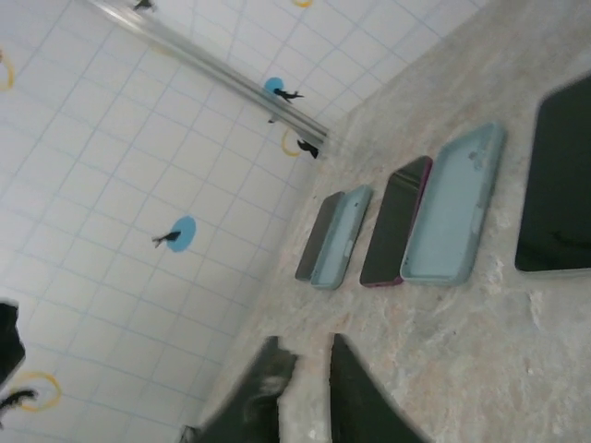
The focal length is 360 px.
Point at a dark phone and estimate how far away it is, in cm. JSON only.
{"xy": [325, 216], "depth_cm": 57.5}
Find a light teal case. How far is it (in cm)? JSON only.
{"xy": [440, 256], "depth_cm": 30.5}
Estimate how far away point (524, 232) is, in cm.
23.5
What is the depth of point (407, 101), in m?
0.525
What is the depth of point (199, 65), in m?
0.814
